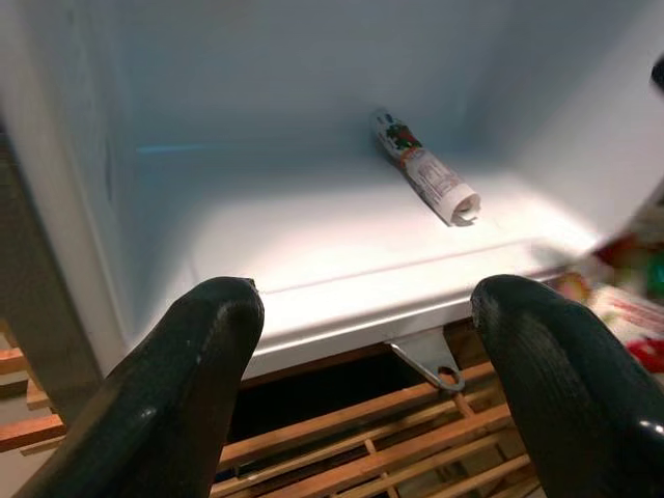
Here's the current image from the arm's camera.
Input: For this image, is the surface at 422,296 less than 40 cm away from the camera?
Output: Yes
Input: Guess how far the surface at 397,394 is from the lens.
Output: 26.5 cm
Input: Using depth, how far is the surface at 268,437 from the surface at 340,416?
Output: 4.4 cm
Input: What is the distance between the surface at 370,292 and the surface at 397,394, measured point to point?
Output: 6.6 cm
Input: What's the z-distance of the surface at 370,292 from the camera?
Output: 27.0 cm
Input: Say the depth of the surface at 268,437.
Output: 23.7 cm
